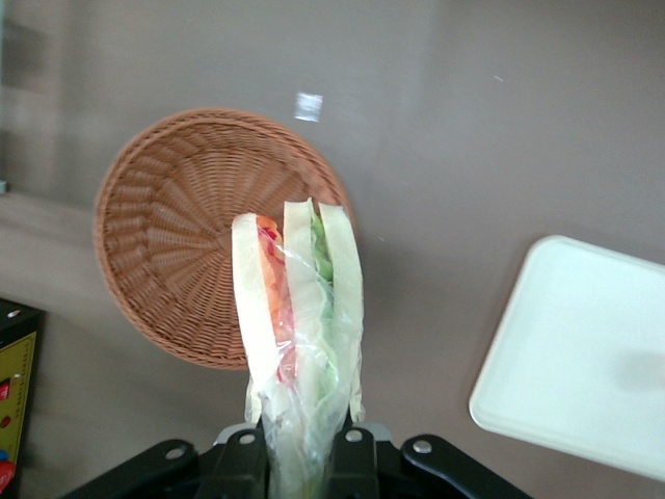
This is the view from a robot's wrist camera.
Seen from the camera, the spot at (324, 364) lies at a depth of 13 cm.
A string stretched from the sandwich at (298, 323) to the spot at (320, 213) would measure 6 cm.
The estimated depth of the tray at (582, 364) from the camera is 51 cm.
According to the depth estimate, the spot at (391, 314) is 51 cm from the camera.
